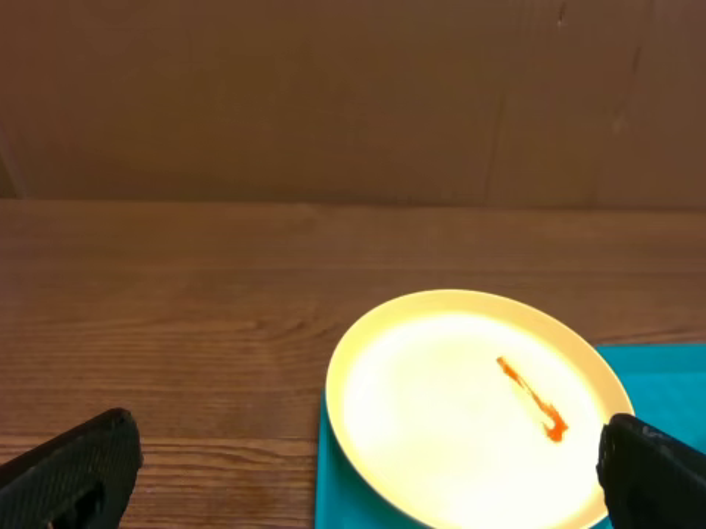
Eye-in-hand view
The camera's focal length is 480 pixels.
The lateral offset of the plate at (437, 423) from the gripper fingertips is 1.7 inches to the right.
The lateral offset of the wet turquoise tray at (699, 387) from the gripper fingertips is 9.4 inches to the right.
